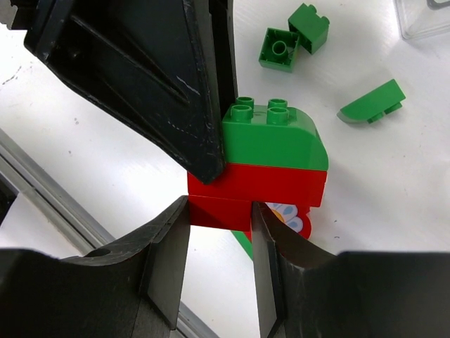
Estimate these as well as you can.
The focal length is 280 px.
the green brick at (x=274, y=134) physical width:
4.0 cm
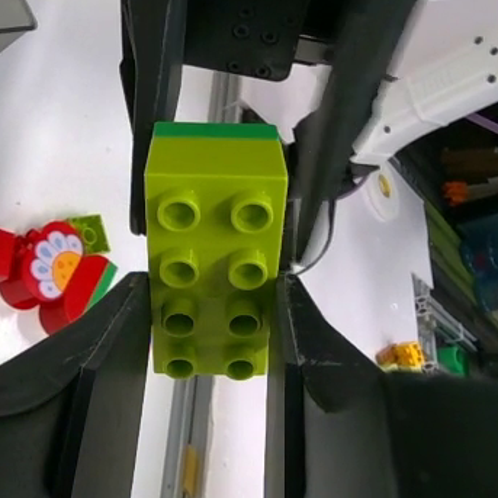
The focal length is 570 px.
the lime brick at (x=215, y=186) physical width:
3.1 cm
